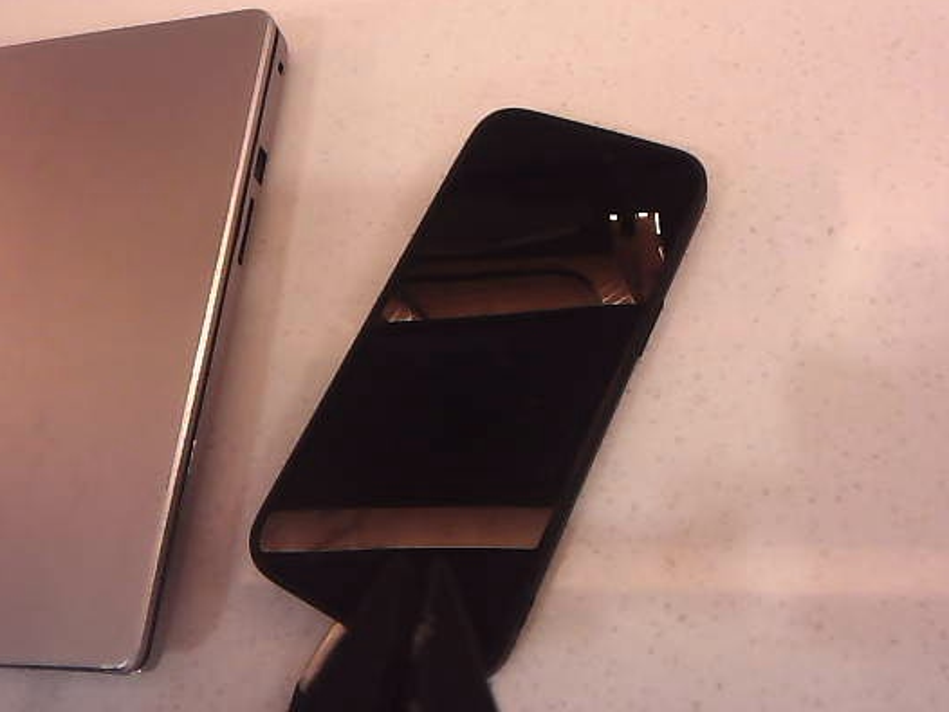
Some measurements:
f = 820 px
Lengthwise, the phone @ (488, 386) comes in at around 14 cm.
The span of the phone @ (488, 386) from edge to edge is 8 cm.
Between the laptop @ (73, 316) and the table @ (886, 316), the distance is 25 cm.
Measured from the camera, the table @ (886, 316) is 23 cm away.
